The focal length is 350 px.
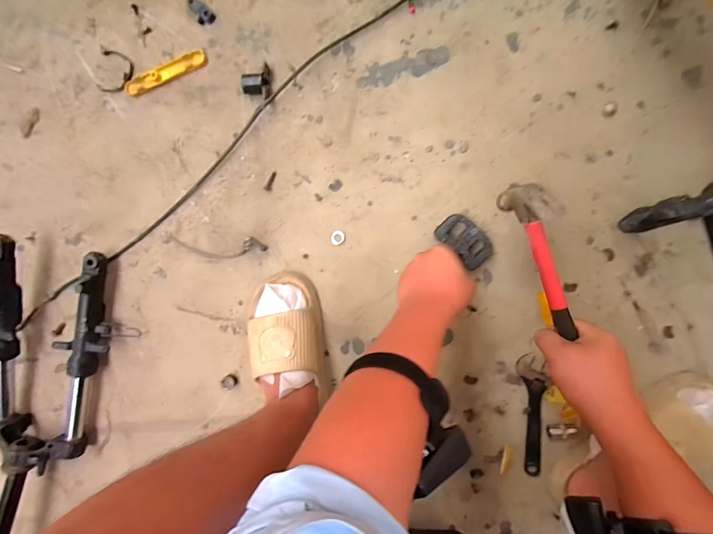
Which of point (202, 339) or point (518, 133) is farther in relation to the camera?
point (202, 339)

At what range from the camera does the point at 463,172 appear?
0.56 metres

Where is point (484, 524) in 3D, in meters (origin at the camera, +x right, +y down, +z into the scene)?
(0.214, 0.431, 0.591)

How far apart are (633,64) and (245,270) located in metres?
0.68

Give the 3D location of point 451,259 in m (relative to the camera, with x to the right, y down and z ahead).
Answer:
(0.114, -0.009, 0.424)

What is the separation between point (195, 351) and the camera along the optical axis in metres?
0.62

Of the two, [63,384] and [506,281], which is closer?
[506,281]

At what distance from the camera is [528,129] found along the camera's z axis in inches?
21.30

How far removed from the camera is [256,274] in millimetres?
606

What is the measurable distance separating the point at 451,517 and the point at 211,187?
0.69 metres

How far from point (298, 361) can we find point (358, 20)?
54.7 centimetres

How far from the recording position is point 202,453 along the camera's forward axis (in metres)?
0.32

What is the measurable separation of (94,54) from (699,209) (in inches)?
37.13

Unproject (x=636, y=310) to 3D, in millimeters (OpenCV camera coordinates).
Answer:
(434, 67, 546)

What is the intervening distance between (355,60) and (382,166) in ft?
0.58

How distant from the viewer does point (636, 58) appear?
52.0 centimetres

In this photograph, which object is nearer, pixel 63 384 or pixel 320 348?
pixel 320 348

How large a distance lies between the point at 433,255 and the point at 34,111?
2.507 ft

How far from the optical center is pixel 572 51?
1.738 ft

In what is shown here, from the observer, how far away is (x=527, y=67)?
1.768 feet

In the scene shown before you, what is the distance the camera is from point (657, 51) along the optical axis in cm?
51.5
